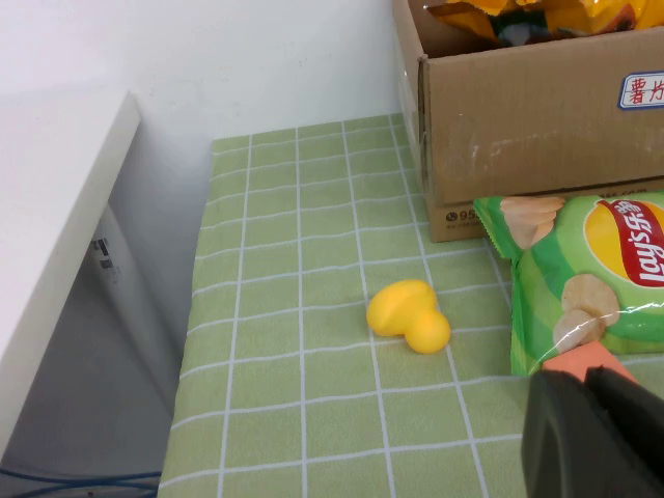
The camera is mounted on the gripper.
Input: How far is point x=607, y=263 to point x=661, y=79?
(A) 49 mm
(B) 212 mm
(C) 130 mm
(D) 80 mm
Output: C
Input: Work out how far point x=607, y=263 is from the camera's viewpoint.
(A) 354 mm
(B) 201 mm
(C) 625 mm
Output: A
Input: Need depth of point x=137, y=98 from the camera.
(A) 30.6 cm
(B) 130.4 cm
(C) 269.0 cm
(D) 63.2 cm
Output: D
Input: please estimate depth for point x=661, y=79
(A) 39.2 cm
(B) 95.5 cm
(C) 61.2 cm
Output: A
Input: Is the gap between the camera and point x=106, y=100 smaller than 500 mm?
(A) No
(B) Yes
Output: A
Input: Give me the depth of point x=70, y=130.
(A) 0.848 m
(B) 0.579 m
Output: B
